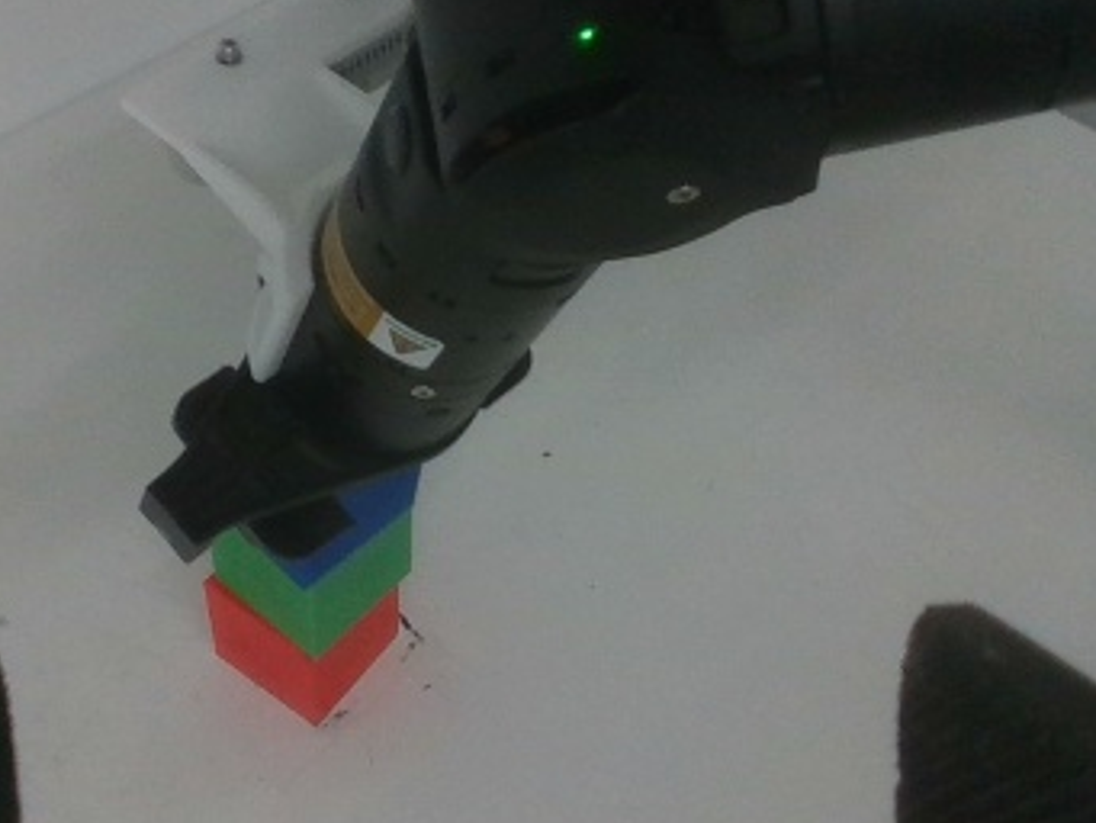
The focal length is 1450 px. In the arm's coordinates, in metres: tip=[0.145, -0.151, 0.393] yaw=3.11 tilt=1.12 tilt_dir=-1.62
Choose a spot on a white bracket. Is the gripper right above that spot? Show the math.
White bracket: at (236, 130)
Spot straight below the gripper: below the image
Error right in the image ≈ -0.042 m
Error up in the image ≈ 0.221 m
Image right, in the arm's axes = (cos(yaw), sin(yaw)) = (cos(3.11), sin(3.11)) = (-1.000, 0.032)
Image up, in the arm's axes = (-sin(yaw), cos(yaw)) = (-0.032, -1.000)
Move = error right × image right + error up × image up = -0.042 × (-1.000, 0.032) + 0.221 × (-0.032, -1.000) = (0.035, -0.222) m
Target = tip + move = (0.145, -0.151) + (0.035, -0.222) = (0.180, -0.373) m
Distance to move = √(0.035² + (-0.222)²) = 0.225 m
Lined up (within 0.02 m)? 0.225 ≥ 0.02, so no
